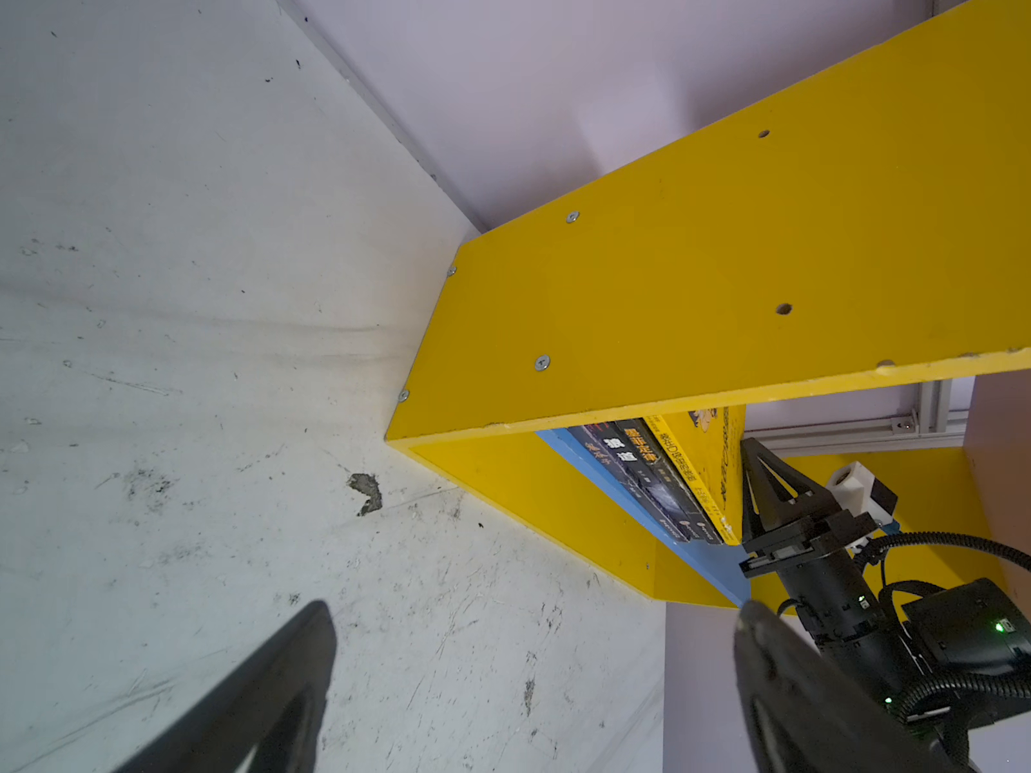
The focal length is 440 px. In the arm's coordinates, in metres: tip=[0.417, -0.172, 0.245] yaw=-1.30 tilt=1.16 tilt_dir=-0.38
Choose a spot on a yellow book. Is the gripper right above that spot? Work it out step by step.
Yellow book: at (716, 430)
Where the gripper would land: (167, 588)
Offset right in the picture ≈ 0.269 m
Offset up in the picture ≈ 0.098 m
Picture right, in the arm's axes = (cos(yaw), sin(yaw)) = (cos(-1.30), sin(-1.30)) = (0.267, -0.964)
Picture up, in the arm's axes = (-sin(yaw), cos(yaw)) = (0.964, 0.267)
Move = offset right × picture right + offset up × picture up = 0.269 × (0.267, -0.964) + 0.098 × (0.964, 0.267) = (0.166, -0.233) m
Goal = tip + move = (0.417, -0.172) + (0.166, -0.233) = (0.583, -0.405) m
Length of the move = √(0.166² + (-0.233)²) = 0.286 m
Lined up (within 0.02 m)? 0.286 ≥ 0.02, so no
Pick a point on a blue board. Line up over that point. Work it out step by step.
Blue board: at (713, 567)
Where the gripper would land: (167, 588)
Offset right in the picture ≈ 0.431 m
Offset up in the picture ≈ -0.002 m
Picture right, in the arm's axes = (cos(yaw), sin(yaw)) = (cos(-1.30), sin(-1.30)) = (0.267, -0.964)
Picture up, in the arm's axes = (-sin(yaw), cos(yaw)) = (0.964, 0.267)
Move = offset right × picture right + offset up × picture up = 0.431 × (0.267, -0.964) + (-0.002) × (0.964, 0.267) = (0.113, -0.416) m
Goal = tip + move = (0.417, -0.172) + (0.113, -0.416) = (0.530, -0.588) m
Length of the move = √(0.113² + (-0.416)²) = 0.431 m
Already lined up (within 0.02 m)? 0.431 ≥ 0.02, so no
